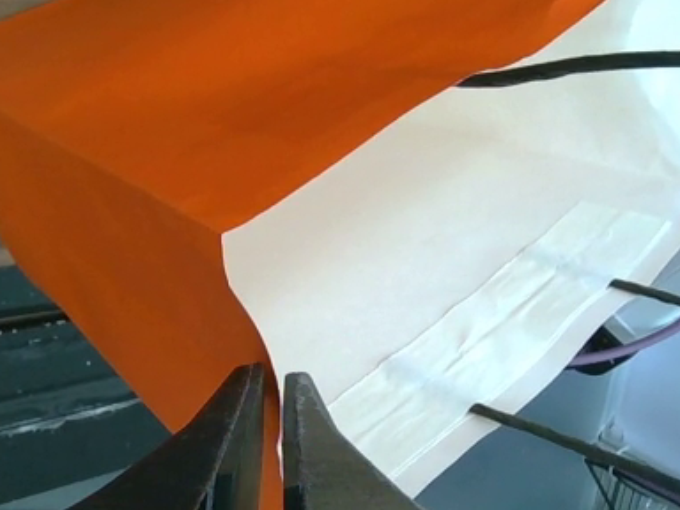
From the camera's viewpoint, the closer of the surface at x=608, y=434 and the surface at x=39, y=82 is the surface at x=39, y=82.
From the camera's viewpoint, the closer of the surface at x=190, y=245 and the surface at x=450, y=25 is the surface at x=190, y=245.
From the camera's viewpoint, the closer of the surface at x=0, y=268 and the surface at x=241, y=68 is the surface at x=241, y=68.
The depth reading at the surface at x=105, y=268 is 19 cm.
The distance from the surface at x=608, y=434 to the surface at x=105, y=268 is 83 cm.
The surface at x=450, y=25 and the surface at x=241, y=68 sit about 6 cm from each other.
